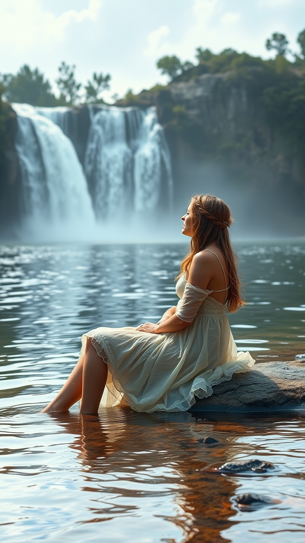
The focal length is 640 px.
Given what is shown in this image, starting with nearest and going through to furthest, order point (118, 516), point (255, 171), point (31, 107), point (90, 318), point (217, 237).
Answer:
point (118, 516) < point (217, 237) < point (90, 318) < point (31, 107) < point (255, 171)

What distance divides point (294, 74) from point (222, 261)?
7148cm

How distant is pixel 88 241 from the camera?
2142 inches

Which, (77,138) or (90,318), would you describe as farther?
(77,138)

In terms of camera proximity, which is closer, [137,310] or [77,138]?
[137,310]

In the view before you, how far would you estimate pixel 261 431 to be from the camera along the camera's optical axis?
170 inches

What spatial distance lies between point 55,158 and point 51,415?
52649mm

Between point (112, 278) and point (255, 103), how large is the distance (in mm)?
54404

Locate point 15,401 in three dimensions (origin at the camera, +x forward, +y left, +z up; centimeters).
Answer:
(557, 119, -113)

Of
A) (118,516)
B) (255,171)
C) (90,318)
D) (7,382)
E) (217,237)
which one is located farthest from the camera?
(255,171)

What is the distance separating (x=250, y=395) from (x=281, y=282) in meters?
12.7

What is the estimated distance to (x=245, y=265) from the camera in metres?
23.7

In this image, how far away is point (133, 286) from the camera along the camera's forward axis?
1631 centimetres

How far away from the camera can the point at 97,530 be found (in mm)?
2766

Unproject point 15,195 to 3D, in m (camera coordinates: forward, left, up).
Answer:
(55.62, 11.90, 6.60)

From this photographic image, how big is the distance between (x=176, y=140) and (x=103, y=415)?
62510mm

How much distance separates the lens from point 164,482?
10.8ft

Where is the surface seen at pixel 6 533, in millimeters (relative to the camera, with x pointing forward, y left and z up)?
(2756, 630, -1127)

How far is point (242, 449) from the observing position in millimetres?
3834

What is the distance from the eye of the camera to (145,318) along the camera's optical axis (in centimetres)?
1030

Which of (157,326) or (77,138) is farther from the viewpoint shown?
(77,138)

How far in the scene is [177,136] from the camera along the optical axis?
65.7 m

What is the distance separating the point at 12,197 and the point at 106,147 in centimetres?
1014
